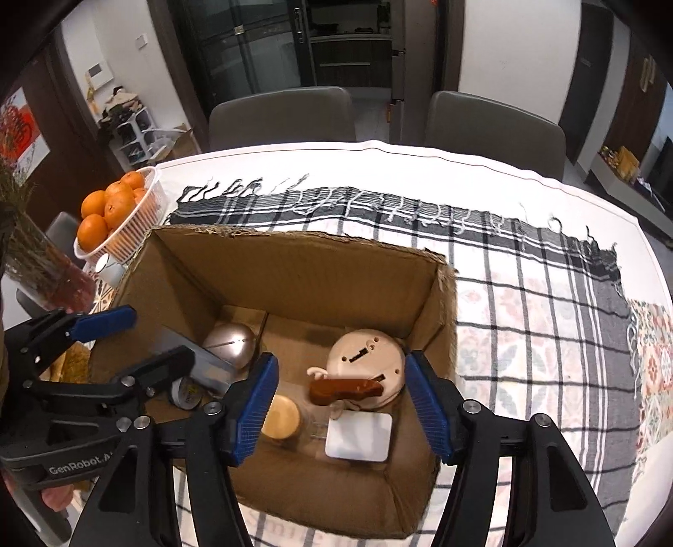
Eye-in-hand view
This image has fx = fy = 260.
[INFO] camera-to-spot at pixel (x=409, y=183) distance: 393 mm.
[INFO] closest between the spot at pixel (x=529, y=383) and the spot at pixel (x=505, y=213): The spot at pixel (x=529, y=383).
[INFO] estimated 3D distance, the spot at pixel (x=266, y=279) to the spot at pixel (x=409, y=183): 304 mm.
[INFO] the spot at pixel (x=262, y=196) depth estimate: 408 mm.
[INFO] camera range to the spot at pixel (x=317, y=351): 264 mm.
